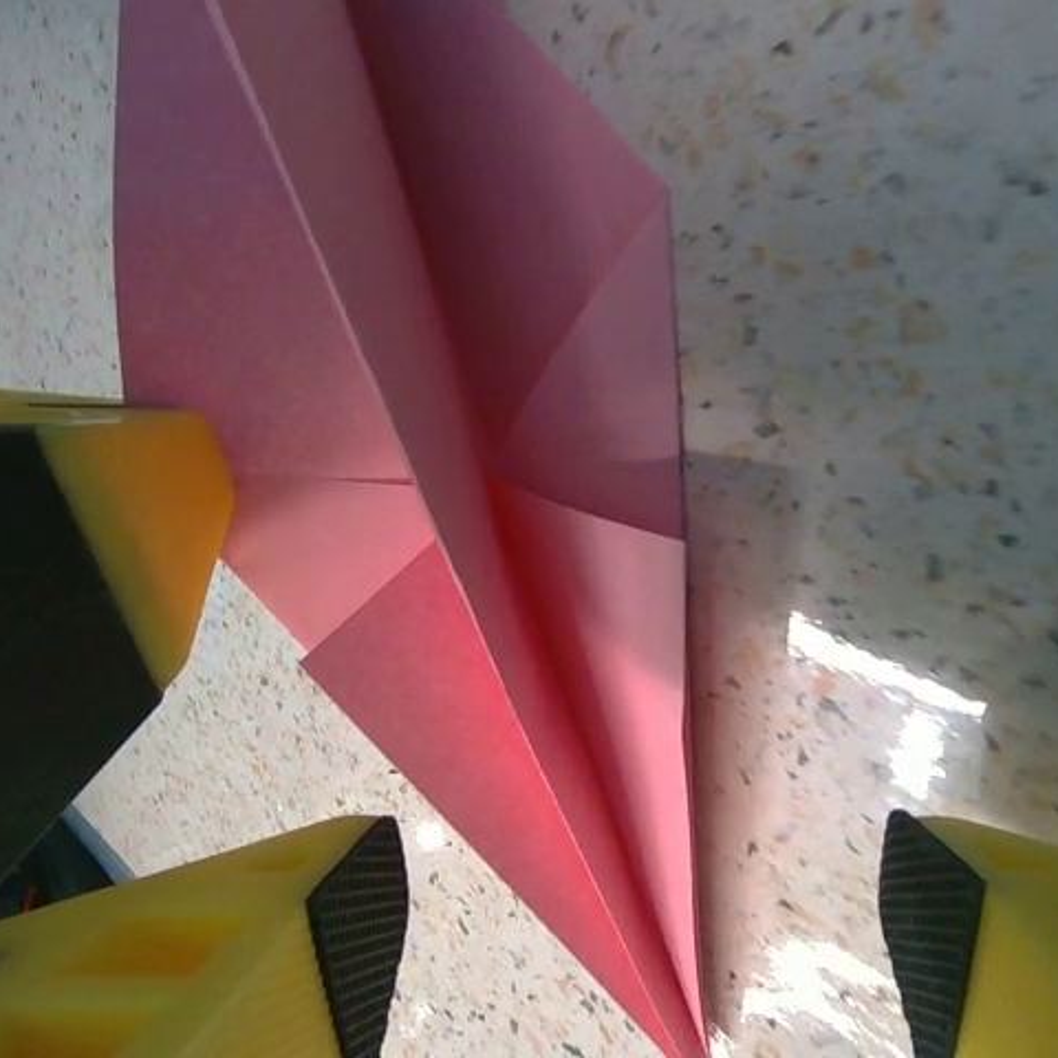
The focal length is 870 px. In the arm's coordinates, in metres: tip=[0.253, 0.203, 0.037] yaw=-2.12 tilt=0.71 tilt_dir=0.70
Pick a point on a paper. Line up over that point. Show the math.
Paper: at (519, 651)
Going straight down, the gripper lands at: (791, 746)
Offset right in the picture ≈ -0.040 m
Offset up in the picture ≈ 0.008 m
Picture right, in the arm's axes = (cos(yaw), sin(yaw)) = (cos(-2.12), sin(-2.12)) = (-0.522, -0.853)
Picture up, in the arm's axes = (-sin(yaw), cos(yaw)) = (0.853, -0.522)
Move = offset right × picture right + offset up × picture up = -0.040 × (-0.522, -0.853) + 0.008 × (0.853, -0.522) = (0.028, 0.030) m
Target = tip + move = (0.253, 0.203) + (0.028, 0.030) = (0.281, 0.233) m
Distance to move = √(0.028² + 0.030²) = 0.041 m
Lined up already (within 0.02 m)? 0.041 ≥ 0.02, so no
